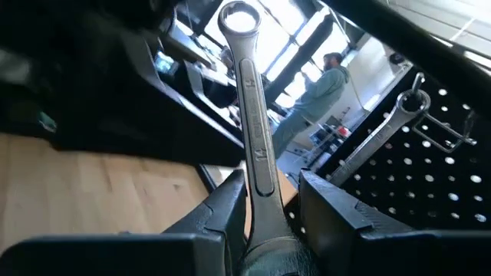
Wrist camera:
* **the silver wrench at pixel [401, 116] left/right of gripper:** right
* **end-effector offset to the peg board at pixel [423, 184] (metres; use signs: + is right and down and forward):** [+0.175, +0.083, +0.134]
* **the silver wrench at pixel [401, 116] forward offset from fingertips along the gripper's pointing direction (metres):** 0.110
